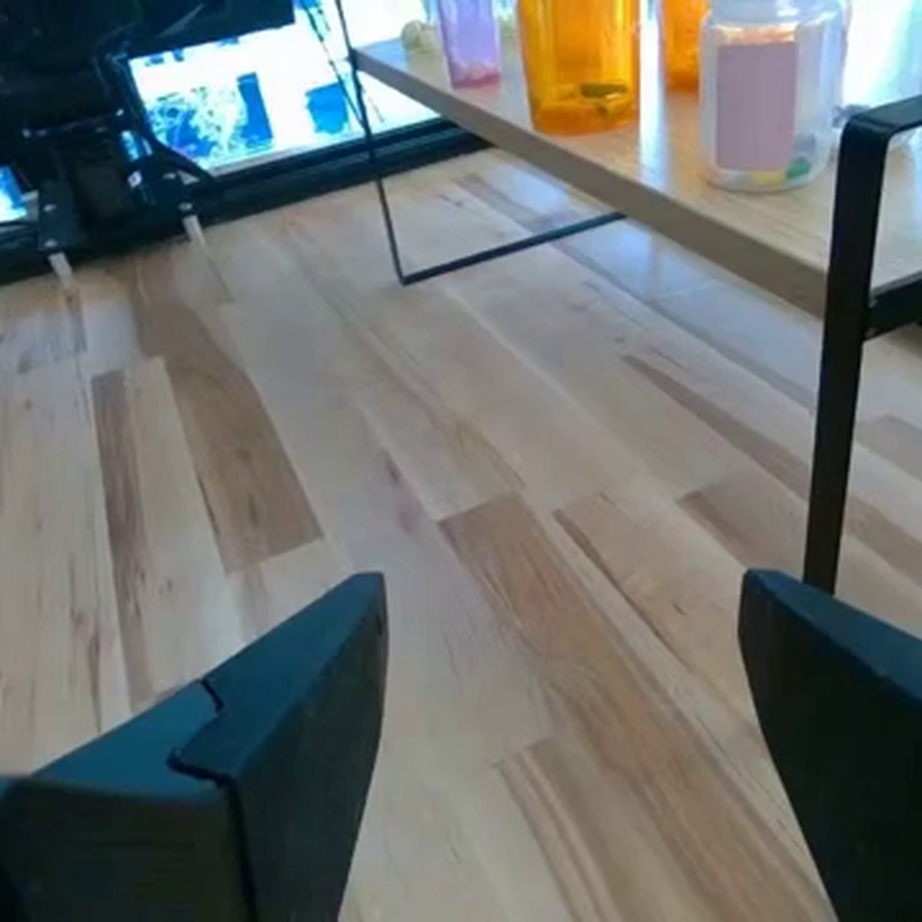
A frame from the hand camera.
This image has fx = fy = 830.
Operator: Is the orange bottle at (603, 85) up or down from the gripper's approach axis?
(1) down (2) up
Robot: 2
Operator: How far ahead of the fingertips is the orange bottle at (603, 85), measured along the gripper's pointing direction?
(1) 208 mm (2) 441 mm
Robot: 1
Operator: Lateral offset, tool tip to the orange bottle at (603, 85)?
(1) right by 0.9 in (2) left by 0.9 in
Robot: 1
